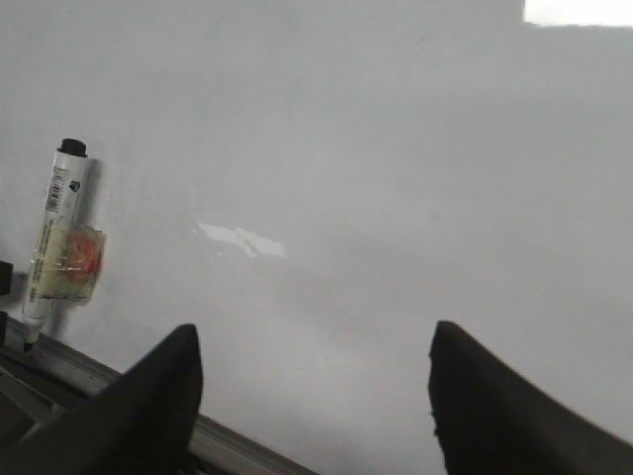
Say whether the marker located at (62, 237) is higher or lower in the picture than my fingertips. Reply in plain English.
The marker located at (62, 237) is higher in the picture.
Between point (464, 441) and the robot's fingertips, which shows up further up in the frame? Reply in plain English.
In the frame, the robot's fingertips appear further up.
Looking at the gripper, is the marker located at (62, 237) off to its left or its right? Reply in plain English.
Should be left.
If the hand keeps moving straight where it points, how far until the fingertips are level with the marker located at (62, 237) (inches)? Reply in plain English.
Roughly 7 inches ahead of the tips.
